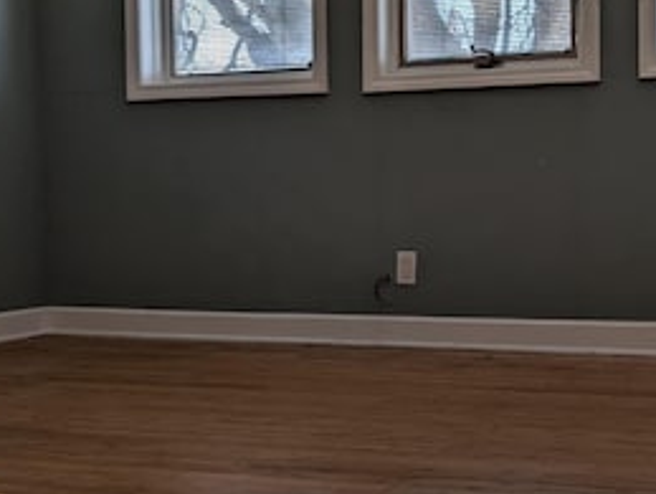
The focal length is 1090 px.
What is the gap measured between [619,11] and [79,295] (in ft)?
7.80

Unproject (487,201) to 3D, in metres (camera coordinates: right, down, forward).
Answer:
(0.57, -0.16, 3.85)

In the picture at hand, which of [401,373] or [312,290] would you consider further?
[312,290]

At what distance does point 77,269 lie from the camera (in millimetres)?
4490

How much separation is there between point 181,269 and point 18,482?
233 centimetres

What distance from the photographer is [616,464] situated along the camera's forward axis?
205cm

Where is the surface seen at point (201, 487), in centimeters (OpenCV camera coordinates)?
(-22, 42, 193)

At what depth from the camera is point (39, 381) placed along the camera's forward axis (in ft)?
10.6

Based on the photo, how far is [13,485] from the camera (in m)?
1.98

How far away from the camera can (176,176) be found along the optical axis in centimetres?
432

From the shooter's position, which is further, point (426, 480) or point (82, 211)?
point (82, 211)

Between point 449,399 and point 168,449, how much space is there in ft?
2.83

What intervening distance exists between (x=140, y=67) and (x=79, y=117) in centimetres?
35

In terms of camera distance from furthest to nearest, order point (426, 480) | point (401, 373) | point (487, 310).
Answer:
point (487, 310)
point (401, 373)
point (426, 480)

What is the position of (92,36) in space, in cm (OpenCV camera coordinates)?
(-95, -85, 445)

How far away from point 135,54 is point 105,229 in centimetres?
71

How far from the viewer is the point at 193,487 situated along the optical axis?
193 cm

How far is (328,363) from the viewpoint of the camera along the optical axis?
3521mm

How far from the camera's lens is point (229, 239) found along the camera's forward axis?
4.22 m

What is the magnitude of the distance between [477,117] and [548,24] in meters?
0.41

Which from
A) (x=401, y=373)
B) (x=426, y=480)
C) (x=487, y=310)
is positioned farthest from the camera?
(x=487, y=310)

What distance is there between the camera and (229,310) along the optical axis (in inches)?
166

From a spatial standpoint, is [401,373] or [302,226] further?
[302,226]
